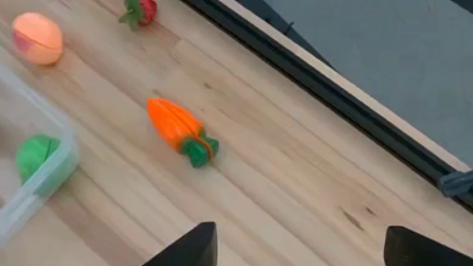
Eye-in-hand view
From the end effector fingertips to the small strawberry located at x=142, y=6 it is 42.5 centimetres.
